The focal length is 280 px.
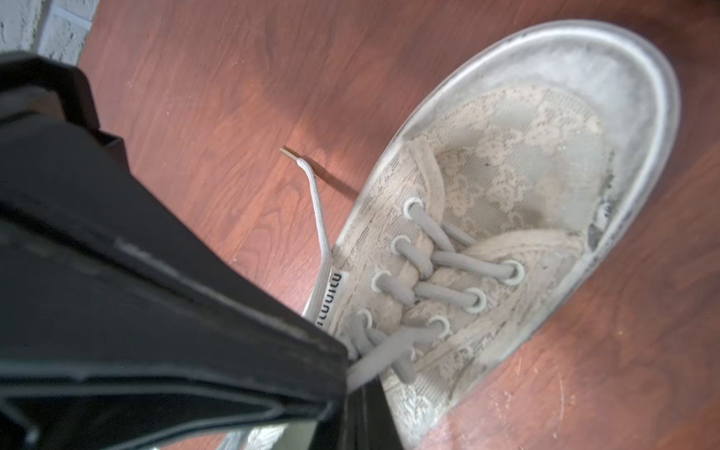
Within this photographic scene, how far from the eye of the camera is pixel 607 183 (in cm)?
9.1

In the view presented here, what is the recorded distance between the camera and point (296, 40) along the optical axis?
0.19 meters

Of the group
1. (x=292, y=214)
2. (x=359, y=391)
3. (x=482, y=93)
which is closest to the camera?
(x=359, y=391)

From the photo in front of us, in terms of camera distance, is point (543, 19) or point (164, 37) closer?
point (543, 19)

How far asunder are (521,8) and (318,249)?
166 mm

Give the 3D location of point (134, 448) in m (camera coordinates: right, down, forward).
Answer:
(-0.051, 0.047, 0.063)

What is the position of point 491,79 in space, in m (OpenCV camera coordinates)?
(0.051, -0.052, 0.106)

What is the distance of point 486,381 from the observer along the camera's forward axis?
0.14m

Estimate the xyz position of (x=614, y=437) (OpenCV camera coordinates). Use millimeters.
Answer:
(112, 87, 125)

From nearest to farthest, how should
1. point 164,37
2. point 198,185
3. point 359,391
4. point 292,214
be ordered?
point 359,391, point 292,214, point 198,185, point 164,37

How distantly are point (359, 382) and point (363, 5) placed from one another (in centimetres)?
19.2

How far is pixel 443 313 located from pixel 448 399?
0.03m

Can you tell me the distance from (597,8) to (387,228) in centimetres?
13.3

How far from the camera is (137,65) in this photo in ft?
0.90

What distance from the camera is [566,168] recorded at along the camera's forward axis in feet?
0.33

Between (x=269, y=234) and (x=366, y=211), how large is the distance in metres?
0.11

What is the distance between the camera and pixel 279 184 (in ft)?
0.65

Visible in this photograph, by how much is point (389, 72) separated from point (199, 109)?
0.17m

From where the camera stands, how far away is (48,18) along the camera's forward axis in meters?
0.34

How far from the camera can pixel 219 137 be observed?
0.735 ft

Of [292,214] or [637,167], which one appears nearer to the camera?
[637,167]

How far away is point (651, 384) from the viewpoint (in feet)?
0.39

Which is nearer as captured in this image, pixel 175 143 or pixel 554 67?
pixel 554 67
